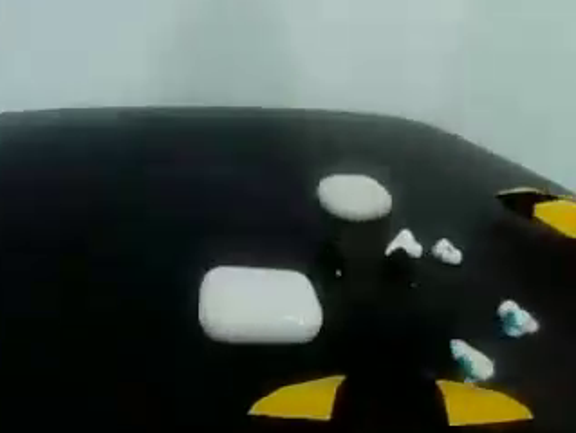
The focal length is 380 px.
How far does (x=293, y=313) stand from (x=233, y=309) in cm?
2.8

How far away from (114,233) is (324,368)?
6.07 inches

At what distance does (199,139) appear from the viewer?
16.19 inches

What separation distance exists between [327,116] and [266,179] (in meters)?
0.354

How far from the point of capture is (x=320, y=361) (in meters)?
0.166

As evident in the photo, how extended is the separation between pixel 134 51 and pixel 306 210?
0.360 m

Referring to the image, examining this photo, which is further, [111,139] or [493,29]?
[493,29]

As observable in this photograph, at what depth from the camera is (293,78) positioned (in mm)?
644

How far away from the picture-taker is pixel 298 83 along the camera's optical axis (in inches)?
25.84

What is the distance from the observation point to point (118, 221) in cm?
24.0

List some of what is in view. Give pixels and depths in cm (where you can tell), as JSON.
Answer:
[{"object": "rounded white charging case", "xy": [260, 304], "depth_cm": 17.5}, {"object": "black table", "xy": [17, 231]}, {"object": "smaller oval white case", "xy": [353, 195], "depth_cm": 29.7}]

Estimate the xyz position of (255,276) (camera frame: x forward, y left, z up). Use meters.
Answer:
(0.190, 0.017, -0.030)

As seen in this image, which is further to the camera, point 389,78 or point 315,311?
point 389,78

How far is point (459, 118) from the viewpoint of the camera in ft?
2.569

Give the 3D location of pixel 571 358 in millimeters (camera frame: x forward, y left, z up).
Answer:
(179, -170, -93)

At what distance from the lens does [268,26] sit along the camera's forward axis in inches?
21.99

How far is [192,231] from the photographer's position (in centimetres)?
24.9

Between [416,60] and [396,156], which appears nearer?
[396,156]
